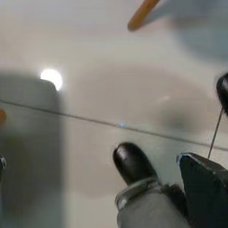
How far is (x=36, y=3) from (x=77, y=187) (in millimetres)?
463

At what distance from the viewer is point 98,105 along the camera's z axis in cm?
70.4

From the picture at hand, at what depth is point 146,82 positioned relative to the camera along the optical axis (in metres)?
0.702

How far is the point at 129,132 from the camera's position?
0.703 meters

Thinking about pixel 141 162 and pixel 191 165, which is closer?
pixel 191 165

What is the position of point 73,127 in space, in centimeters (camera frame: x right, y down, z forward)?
(-9.9, 3.1, 70.3)

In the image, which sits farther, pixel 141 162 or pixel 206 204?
pixel 141 162

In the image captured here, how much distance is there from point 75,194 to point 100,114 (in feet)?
0.678

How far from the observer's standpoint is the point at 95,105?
704 millimetres

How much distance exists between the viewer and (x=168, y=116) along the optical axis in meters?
0.702

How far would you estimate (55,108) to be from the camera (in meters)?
0.705

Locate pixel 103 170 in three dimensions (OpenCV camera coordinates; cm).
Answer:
(-2.7, 13.6, 70.7)

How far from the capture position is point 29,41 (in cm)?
70.9

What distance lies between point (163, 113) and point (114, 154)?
0.150 m

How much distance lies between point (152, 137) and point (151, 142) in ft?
0.045

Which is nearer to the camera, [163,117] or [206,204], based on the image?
[206,204]

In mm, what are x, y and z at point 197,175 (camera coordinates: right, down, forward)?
(28, 21, 104)

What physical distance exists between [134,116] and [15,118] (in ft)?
0.960

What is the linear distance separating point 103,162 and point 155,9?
37.2cm

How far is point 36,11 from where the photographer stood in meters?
0.710

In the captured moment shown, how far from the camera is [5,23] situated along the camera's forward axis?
2.333 ft
